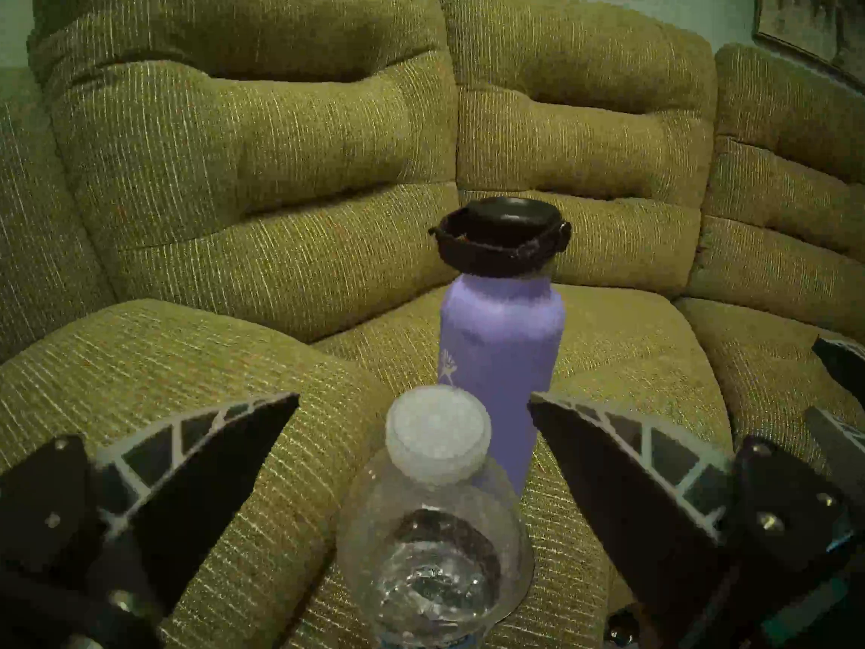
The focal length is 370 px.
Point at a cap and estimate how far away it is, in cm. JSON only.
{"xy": [439, 433], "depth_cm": 9.3}
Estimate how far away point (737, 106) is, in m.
0.752
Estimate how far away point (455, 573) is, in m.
0.096
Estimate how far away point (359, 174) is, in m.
0.612
